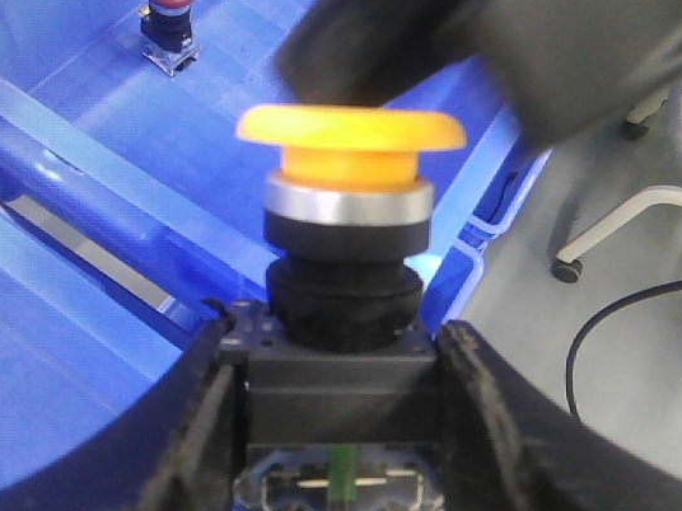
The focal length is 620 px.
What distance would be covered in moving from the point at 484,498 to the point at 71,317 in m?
0.18

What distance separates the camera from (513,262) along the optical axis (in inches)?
55.32

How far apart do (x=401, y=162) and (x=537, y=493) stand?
0.05 meters

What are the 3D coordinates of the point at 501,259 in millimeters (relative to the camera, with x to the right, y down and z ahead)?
(360, 9, 1405)

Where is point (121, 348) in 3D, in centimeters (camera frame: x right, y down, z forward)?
(-7.9, 3.4, 22.8)

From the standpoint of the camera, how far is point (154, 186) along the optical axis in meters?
0.26

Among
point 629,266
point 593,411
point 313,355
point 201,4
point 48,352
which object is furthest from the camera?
point 629,266

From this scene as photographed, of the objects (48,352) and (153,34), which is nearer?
(48,352)

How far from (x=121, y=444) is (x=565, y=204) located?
5.003 ft

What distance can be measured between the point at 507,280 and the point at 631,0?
1.35 meters

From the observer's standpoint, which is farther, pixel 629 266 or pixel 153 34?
pixel 629 266

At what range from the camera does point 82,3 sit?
43.4 cm

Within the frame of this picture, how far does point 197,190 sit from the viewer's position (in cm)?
44.4

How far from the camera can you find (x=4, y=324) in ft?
1.26

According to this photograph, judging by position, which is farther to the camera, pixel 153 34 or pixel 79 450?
pixel 153 34

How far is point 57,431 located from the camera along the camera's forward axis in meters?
0.37

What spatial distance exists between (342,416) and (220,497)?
2.3 cm

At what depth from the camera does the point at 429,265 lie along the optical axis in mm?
265

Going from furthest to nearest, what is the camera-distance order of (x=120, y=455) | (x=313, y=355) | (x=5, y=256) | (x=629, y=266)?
(x=629, y=266), (x=5, y=256), (x=313, y=355), (x=120, y=455)

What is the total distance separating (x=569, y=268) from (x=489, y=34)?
1.37 m

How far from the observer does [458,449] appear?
10.0 cm

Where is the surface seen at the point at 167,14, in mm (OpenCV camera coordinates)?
(-122, -169, 430)

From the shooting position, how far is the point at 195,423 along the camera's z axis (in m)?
0.08
